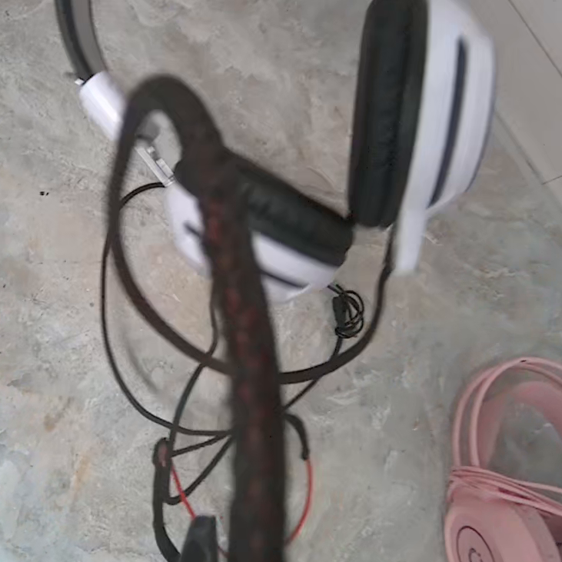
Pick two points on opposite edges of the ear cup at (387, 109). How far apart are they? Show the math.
Real size: about 2.5 cm
Endpoints: (355, 106), (417, 112)
Apparent size = sqrt((417 - 355)^2 + (112 - 106)^2) = 62 px
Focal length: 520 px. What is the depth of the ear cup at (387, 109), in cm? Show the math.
Depth = focal length * real size / apparent size = 520 * 2.5 / 62 = 21.0 cm
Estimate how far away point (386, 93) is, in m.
0.21
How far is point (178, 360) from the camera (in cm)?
45.6
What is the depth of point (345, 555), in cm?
46.4
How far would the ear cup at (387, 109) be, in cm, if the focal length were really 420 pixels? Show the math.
Depth = focal length * real size / apparent size = 420 * 2.5 / 62 = 16.9 cm
